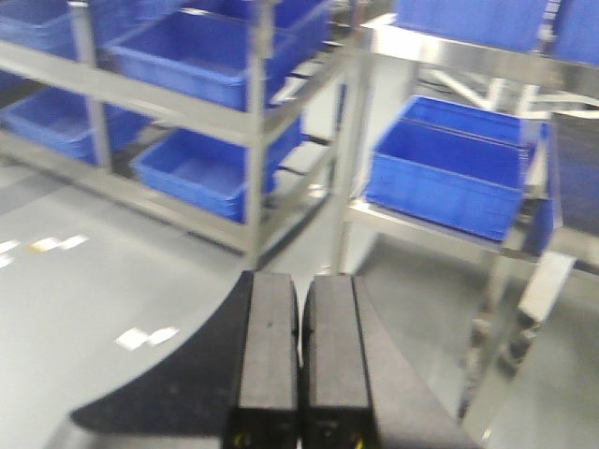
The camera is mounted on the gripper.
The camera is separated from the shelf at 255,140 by 1.309 metres.
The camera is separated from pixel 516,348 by 0.766 metres.
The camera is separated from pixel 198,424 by 0.061 metres.
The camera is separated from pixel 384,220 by 1.284 metres.
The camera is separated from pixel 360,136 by 1.218 metres.
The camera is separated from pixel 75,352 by 1.249 metres.
